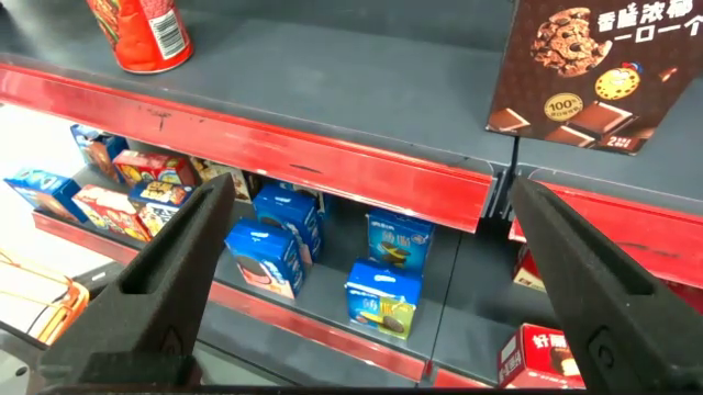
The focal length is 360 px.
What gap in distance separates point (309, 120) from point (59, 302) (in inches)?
44.02

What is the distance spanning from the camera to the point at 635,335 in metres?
0.07

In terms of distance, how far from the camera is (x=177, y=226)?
94 millimetres

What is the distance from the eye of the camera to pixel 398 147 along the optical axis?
0.24 meters

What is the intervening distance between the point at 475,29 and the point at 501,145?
16.4 cm

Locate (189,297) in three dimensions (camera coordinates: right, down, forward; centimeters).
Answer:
(-3.8, 2.5, 8.8)

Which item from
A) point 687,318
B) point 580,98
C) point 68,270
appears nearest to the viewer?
point 687,318

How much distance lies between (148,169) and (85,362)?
2.316ft

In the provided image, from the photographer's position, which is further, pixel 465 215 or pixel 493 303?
pixel 493 303

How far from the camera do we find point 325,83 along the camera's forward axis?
11.63 inches

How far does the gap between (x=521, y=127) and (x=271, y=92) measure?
18.5 cm

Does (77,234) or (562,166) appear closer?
(562,166)

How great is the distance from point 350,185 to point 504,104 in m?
0.11

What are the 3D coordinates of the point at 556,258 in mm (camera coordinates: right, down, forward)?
(56, 17, 96)

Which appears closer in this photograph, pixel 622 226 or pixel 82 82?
pixel 622 226

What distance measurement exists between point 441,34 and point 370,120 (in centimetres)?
14.4

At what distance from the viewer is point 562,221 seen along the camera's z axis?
9.8 cm

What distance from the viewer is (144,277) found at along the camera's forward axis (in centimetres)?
8.3

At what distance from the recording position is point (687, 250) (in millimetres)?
200

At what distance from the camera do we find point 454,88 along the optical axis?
0.922ft

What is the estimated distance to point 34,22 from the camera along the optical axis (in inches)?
15.47

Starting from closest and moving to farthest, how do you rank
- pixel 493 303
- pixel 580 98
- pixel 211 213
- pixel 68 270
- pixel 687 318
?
pixel 687 318 < pixel 211 213 < pixel 580 98 < pixel 493 303 < pixel 68 270

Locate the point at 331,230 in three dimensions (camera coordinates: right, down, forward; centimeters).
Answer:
(-2.9, 6.4, 65.2)
